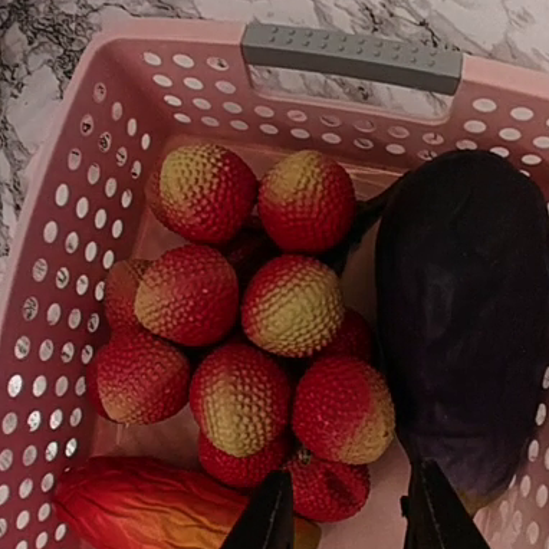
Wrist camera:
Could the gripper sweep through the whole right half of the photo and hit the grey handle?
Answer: yes
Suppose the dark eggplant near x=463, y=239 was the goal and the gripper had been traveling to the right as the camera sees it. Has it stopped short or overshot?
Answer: stopped short
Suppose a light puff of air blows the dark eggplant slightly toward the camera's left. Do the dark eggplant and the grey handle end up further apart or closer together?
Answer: closer together
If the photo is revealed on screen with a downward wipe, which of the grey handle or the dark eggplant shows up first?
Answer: the grey handle
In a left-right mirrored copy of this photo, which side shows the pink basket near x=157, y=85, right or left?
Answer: right
